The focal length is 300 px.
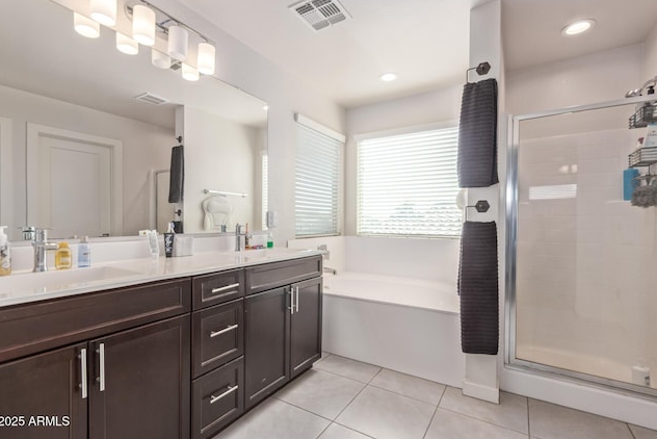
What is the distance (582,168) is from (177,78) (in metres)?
2.97

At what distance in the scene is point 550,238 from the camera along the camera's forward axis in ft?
8.07

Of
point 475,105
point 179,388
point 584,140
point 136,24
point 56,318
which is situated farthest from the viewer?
point 584,140

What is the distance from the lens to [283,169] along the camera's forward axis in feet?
8.70

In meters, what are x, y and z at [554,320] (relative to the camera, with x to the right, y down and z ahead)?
(1.79, 0.80, 2.41)

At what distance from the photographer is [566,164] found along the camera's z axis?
2.40 meters

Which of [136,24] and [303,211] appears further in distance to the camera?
[303,211]

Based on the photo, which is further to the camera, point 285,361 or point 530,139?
point 530,139

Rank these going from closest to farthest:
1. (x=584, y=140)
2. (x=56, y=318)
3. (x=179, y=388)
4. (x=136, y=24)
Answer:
(x=56, y=318), (x=179, y=388), (x=136, y=24), (x=584, y=140)

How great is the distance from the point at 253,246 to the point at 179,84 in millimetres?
1196

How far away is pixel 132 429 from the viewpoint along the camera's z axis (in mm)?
1135

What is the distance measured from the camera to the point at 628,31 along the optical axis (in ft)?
6.82

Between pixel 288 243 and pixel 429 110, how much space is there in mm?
1950

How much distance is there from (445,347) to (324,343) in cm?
98

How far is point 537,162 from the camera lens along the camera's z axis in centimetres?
245

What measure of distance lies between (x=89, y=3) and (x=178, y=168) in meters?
0.85

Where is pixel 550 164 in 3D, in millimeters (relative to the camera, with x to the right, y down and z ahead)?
(1783, -439, 2437)

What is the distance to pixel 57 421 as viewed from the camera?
96 cm

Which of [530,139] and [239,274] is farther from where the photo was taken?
[530,139]

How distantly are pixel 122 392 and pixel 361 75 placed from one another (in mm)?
2750

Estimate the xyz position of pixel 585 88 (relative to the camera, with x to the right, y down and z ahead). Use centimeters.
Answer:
(203, -103, 240)

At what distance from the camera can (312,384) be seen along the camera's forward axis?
2.04 meters

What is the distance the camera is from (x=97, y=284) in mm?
1043
